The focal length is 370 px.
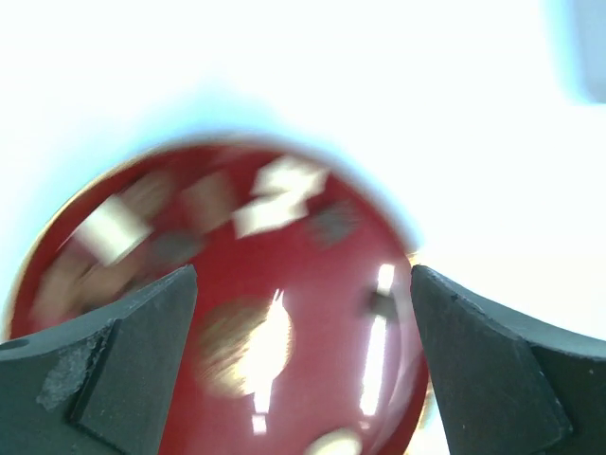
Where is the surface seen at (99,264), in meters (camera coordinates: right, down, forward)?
(-0.140, 0.023, 0.250)

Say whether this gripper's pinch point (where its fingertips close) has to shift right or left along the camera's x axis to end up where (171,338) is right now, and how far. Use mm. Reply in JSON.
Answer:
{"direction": "left", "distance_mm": 43}

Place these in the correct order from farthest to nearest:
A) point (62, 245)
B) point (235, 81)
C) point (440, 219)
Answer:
point (440, 219) → point (235, 81) → point (62, 245)

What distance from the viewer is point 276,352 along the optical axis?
282 mm

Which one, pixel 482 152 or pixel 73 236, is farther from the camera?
pixel 482 152

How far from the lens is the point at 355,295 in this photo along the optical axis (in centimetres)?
28.6

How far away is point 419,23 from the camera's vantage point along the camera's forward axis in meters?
0.284

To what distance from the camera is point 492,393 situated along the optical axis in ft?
0.277

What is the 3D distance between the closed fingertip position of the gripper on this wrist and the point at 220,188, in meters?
0.140

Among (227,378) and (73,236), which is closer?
(73,236)

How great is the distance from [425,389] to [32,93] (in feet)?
1.182

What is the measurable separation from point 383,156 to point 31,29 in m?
0.260

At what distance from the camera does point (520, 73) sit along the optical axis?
0.976ft

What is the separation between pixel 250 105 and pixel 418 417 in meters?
0.273

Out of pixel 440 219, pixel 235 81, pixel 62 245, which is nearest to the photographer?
pixel 62 245

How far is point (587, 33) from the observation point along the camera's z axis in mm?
303

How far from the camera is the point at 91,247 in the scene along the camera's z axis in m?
0.249

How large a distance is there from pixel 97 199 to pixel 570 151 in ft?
1.202

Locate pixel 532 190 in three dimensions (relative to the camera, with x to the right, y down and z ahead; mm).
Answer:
(186, -33, 302)

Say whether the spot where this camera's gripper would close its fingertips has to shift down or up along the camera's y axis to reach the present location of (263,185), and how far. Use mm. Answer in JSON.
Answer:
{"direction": "up", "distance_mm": 51}

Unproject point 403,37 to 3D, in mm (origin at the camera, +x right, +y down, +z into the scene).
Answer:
(75, -149, 283)

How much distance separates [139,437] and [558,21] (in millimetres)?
393

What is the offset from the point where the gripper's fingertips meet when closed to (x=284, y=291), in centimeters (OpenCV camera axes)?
(-1.5, 2.8, 13.0)

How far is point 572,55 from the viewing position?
0.992 ft

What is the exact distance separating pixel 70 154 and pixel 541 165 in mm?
360

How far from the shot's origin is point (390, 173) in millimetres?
287

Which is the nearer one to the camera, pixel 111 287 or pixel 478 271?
pixel 111 287
